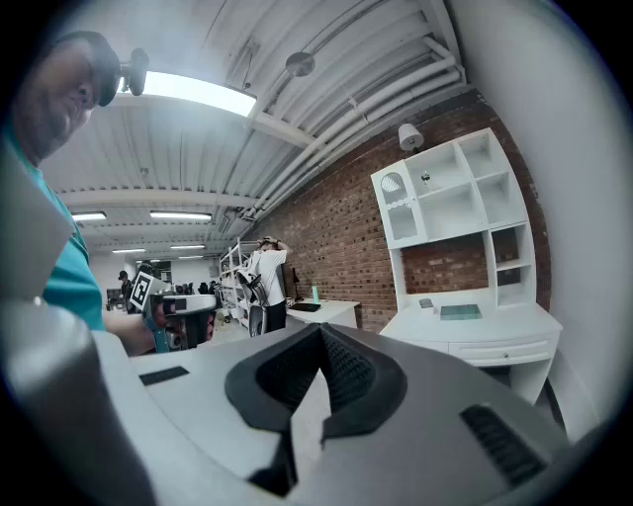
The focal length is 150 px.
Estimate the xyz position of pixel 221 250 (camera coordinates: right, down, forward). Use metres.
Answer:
(-3.694, -0.151, 4.916)

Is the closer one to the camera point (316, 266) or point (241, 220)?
point (316, 266)

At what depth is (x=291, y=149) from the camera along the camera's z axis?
6.080ft

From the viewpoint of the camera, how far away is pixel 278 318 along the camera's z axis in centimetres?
156.2

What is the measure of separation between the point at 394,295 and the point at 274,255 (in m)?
1.331

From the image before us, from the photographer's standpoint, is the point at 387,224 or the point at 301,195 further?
the point at 301,195

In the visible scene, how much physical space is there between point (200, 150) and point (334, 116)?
1758 millimetres

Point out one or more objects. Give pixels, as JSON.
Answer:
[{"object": "desk", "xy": [476, 326]}]

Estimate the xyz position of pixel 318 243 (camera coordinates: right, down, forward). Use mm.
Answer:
(-29, -153, 2072)

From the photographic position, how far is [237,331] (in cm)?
292.4

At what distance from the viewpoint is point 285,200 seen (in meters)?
2.624

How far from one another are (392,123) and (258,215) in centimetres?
279.6

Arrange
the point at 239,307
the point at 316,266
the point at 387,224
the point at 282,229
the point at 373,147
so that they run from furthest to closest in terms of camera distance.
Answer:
the point at 239,307, the point at 282,229, the point at 316,266, the point at 373,147, the point at 387,224

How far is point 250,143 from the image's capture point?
1579 mm

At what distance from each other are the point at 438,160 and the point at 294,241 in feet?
7.130

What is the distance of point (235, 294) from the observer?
3.284 meters

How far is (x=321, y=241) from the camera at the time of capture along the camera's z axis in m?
2.027

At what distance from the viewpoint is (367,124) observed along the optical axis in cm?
114.2
